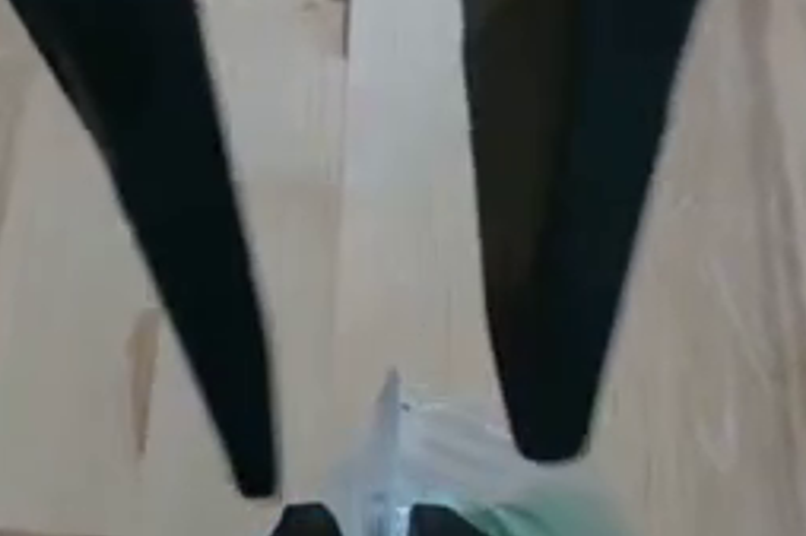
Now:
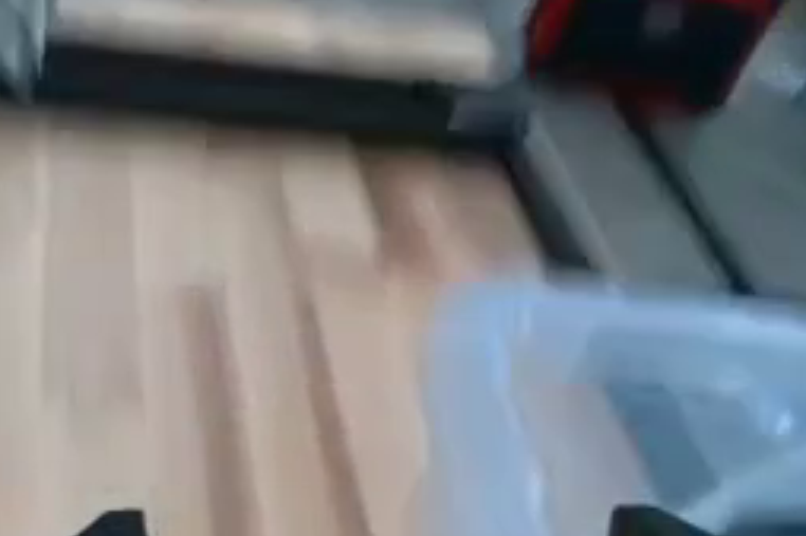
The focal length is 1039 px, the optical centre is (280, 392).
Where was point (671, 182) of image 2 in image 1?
out of view
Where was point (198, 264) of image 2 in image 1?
out of view
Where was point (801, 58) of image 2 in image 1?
out of view
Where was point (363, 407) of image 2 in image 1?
out of view
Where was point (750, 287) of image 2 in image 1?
out of view
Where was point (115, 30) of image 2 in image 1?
out of view
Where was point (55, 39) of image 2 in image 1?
out of view
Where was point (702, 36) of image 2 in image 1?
out of view
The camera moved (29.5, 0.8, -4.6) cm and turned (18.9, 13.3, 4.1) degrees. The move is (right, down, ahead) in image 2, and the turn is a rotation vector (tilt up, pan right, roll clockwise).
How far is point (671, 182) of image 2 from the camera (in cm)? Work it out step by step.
Same point in image 1: out of view, so can't triangulate
Depth: about 237.1 cm
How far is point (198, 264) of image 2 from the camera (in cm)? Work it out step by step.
Same point in image 1: out of view, so can't triangulate
Depth: about 50.8 cm
